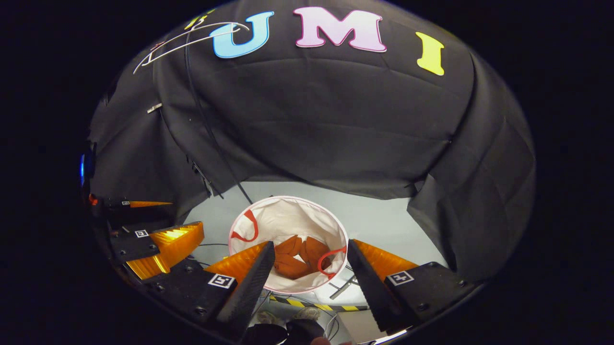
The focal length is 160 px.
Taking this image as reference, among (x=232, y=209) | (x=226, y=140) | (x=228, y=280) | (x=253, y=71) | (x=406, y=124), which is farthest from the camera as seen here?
(x=232, y=209)

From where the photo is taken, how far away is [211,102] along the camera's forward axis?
0.571 metres

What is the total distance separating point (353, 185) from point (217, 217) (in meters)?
1.028

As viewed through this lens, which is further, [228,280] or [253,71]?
[253,71]

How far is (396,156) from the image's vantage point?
0.775m

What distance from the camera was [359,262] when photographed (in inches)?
4.07

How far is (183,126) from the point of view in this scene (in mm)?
654

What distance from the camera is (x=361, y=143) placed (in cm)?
73.4

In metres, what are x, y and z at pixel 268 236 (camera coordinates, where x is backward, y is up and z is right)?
(-0.545, -0.267, -0.155)

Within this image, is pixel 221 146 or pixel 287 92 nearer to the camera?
pixel 287 92

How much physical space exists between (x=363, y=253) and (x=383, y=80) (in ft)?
2.185

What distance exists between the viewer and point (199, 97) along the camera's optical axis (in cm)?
53.2

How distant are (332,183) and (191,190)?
1.129 metres

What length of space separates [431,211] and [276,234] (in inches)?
43.21

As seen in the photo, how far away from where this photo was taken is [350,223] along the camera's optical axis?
3.066 feet

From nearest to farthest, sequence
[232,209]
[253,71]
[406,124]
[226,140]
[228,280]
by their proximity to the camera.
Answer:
[228,280]
[253,71]
[406,124]
[226,140]
[232,209]

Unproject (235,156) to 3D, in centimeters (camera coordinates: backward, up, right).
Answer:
(-87.2, 14.2, -45.3)

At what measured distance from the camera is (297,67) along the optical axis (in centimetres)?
45.0

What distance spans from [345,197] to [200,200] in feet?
3.939

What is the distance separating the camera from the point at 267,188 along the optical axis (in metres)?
1.093

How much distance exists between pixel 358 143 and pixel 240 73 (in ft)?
2.274

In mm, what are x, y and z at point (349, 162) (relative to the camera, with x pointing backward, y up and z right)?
(-848, 93, 237)

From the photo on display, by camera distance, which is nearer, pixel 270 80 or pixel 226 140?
pixel 270 80
